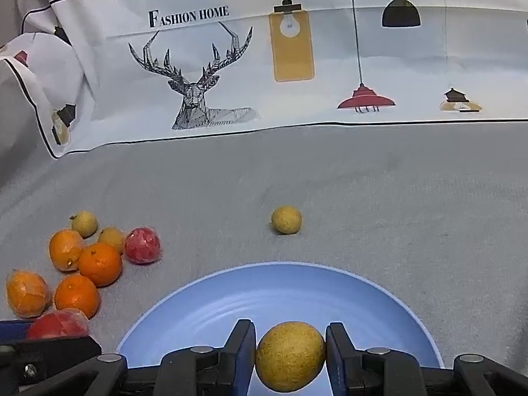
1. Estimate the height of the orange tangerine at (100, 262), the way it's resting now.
I'd say 3.2 cm.
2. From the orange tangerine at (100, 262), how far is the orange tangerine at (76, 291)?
Around 3.6 cm.
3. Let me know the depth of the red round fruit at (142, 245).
34.5 cm from the camera.
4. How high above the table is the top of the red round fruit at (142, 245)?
Its top is 2.6 cm up.
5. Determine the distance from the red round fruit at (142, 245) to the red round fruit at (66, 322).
Approximately 17.7 cm.
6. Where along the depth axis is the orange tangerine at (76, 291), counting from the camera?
The depth is 29.6 cm.
